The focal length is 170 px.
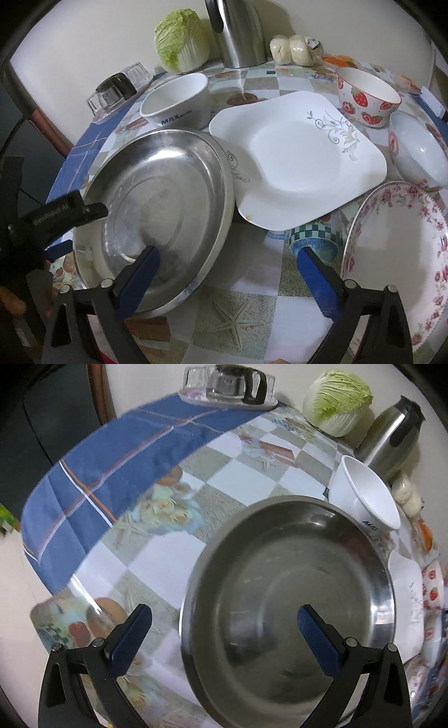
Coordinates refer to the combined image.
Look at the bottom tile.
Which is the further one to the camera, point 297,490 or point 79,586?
point 297,490

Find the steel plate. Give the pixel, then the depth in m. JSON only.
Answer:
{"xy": [288, 605], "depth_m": 0.144}

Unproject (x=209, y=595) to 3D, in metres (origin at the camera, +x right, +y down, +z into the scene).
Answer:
(-0.011, 0.028, 0.122)

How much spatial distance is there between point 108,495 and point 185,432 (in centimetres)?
15.9

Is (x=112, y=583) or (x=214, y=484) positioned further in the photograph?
(x=214, y=484)

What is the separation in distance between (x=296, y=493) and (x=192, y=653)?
0.206 m

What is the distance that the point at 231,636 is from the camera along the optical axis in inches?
5.11

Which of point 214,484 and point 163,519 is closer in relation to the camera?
point 163,519

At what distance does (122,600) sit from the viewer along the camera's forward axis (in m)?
0.129

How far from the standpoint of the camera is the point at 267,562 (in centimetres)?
15.5

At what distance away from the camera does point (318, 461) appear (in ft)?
0.767

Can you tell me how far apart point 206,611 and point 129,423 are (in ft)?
1.226

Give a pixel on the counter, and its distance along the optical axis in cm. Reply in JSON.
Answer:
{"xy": [240, 476], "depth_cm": 19.2}

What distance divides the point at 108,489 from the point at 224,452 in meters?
0.159

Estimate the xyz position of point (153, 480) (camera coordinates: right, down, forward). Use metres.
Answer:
(-0.082, -0.090, 0.178)

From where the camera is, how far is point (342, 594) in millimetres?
153

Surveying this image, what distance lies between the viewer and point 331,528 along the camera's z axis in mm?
159

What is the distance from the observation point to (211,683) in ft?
0.315

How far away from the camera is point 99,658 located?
0.049 meters
